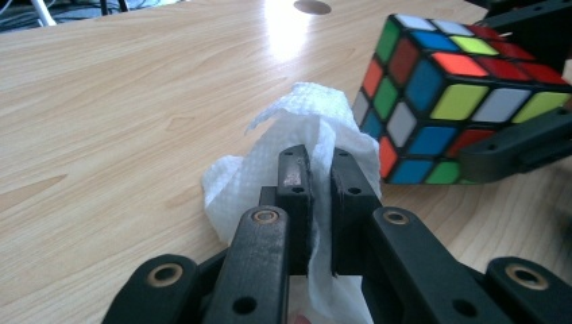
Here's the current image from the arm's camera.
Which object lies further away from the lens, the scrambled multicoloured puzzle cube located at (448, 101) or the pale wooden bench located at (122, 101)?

pale wooden bench

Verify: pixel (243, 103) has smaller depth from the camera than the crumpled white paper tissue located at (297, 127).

No

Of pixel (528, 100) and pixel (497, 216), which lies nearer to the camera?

pixel (528, 100)

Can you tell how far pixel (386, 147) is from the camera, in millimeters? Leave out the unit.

133

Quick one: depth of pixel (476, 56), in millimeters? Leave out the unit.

113

